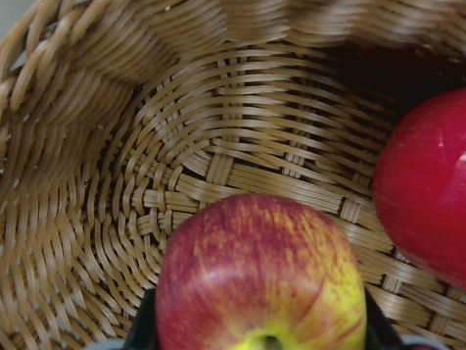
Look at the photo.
Q: my fingertips and the apple @ [261, 292]: how far apart?
A: 0.038 m
